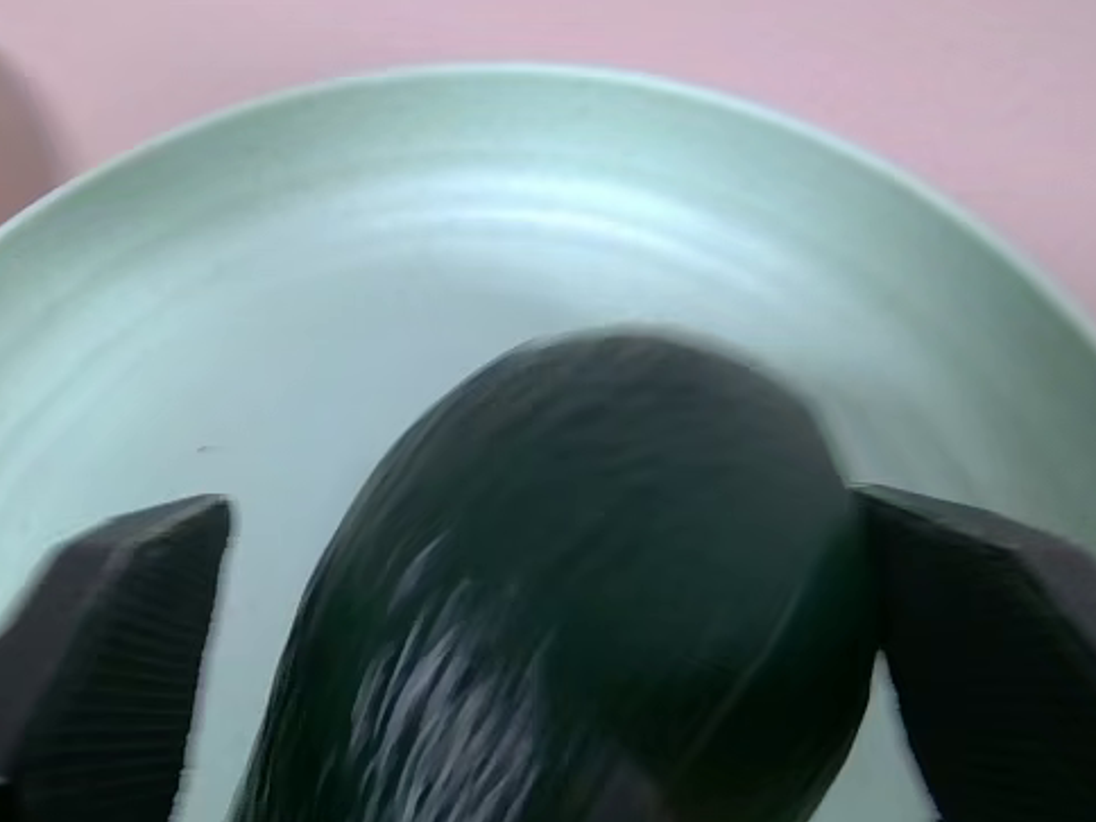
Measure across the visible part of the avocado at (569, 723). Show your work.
True span ≈ 5.3 cm
Edge pixels: (295, 627), (812, 809)
Span in the image = √((812 - 295)² + (809 - 627)²) = 548 px
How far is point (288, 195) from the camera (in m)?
0.164
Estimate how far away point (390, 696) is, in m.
0.075
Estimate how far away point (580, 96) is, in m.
0.155
